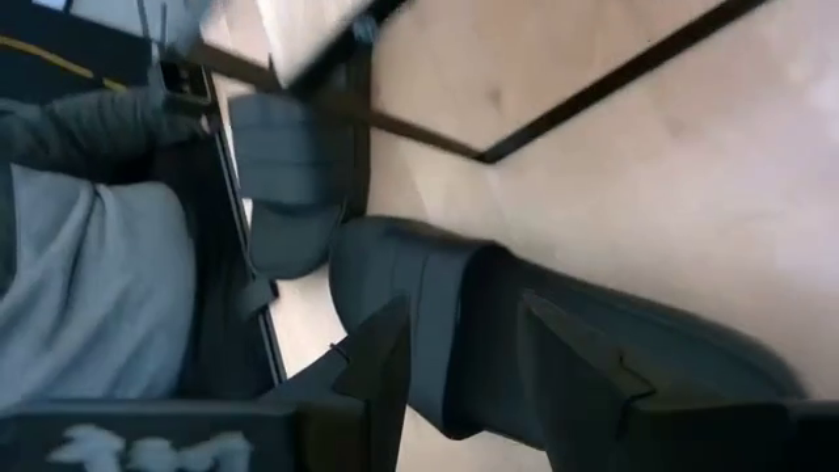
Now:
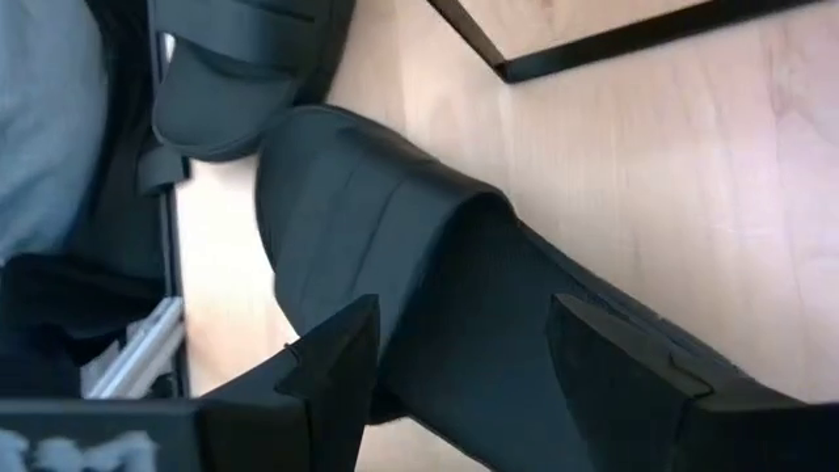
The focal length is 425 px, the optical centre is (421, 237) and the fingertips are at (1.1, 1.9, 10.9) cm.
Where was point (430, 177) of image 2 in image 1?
[446, 246]
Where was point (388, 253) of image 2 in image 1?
[435, 305]
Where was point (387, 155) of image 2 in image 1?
[415, 239]
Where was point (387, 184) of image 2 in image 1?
[419, 259]
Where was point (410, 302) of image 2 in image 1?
[458, 333]
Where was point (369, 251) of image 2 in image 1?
[421, 307]
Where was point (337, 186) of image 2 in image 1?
[389, 269]
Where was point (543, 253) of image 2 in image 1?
[547, 276]
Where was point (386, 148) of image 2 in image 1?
[413, 235]
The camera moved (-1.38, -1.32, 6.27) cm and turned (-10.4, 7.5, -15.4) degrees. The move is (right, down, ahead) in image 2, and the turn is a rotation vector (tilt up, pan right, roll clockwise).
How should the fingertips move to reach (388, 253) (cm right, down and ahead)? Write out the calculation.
Match in image 1: (435, 305)
Lens distortion: small
With the camera's turn undone = (435, 305) rotated by (10.4, -7.5, 15.4) degrees = (372, 222)
Disparity in y = 222 − 253 = -31 px
Pixels from centre = 222 − 237 = -15 px
Depth = (focal length × move down − pixels from centre × move ahead) ÷ disparity = (425 × (-1.32) − (-15) × 6.27) ÷ (-31) = (-561 − (-94.05)) ÷ (-31) = -466.95 ÷ (-31) = 15.1 cm
Right of the camera = (x − centre x) × depth ÷ focal length = (388 − 421) × 15.1 ÷ 425 = -1.2 cm
Down from the camera = (y − centre y) × depth ÷ focal length = (253 − 237) × 15.1 ÷ 425 = 0.6 cm
From the fingertips = (right, down, depth) − fingertips = (-1.2, 0.6, 15.1) − (1.1, 1.9, 10.9) = (-2.3, -1.3, 4.2) cm
Between the fingers? no
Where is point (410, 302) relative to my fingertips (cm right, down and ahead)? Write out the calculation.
Match in image 1: (458, 333)
Lens distortion: small
With the camera's turn undone = (458, 333) rotated by (10.4, -7.5, 15.4) degrees = (387, 254)
Disparity in y = 254 − 302 = -48 px
Pixels from centre = 254 − 237 = 17 px
Depth = (focal length × move down − pixels from centre × move ahead) ÷ disparity = (425 × (-1.32) − 17 × 6.27) ÷ (-48) = (-561 − 106.59) ÷ (-48) = -667.59 ÷ (-48) = 13.9 cm
Right of the camera = (x − centre x) × depth ÷ focal length = (410 − 421) × 13.9 ÷ 425 = -0.4 cm
Down from the camera = (y − centre y) × depth ÷ focal length = (302 − 237) × 13.9 ÷ 425 = 2.1 cm
From the fingertips = (right, down, depth) − fingertips = (-0.4, 2.1, 13.9) − (1.1, 1.9, 10.9) = (-1.5, 0.2, 3.0) cm
Between the fingers? no
